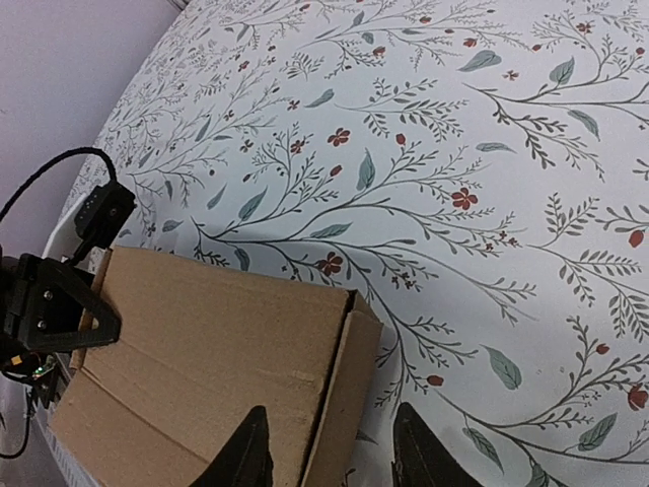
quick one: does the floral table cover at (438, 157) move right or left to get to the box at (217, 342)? Left.
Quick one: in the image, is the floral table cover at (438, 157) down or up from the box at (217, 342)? Up.
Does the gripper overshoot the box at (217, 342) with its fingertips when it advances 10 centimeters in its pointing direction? Yep.
